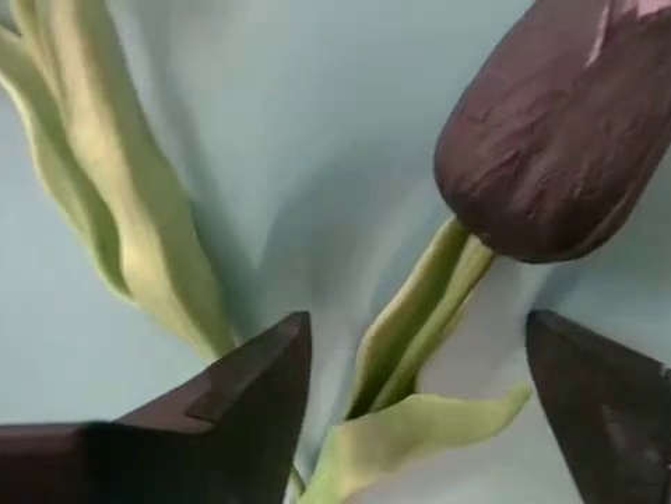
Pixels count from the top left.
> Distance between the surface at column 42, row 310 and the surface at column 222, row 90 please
~9.0 cm
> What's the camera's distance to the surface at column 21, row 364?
Depth: 15.3 cm.
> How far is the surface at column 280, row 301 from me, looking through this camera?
I'd say 11.4 cm.
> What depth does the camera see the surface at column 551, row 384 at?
I'd say 9.0 cm.
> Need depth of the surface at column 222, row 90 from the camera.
About 9.8 cm from the camera.
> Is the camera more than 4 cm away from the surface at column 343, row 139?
yes
